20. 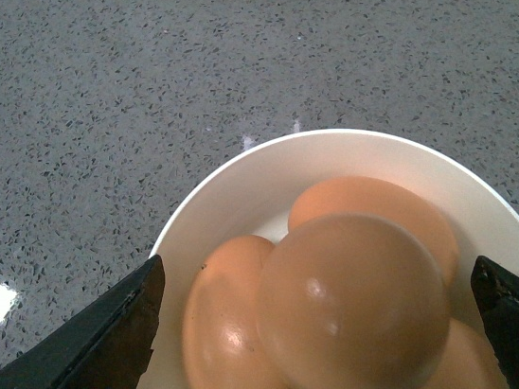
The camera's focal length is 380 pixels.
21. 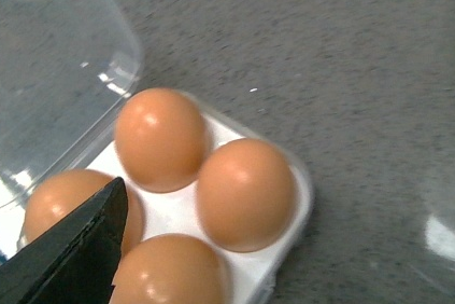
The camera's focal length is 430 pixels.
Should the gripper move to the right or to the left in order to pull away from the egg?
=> Right
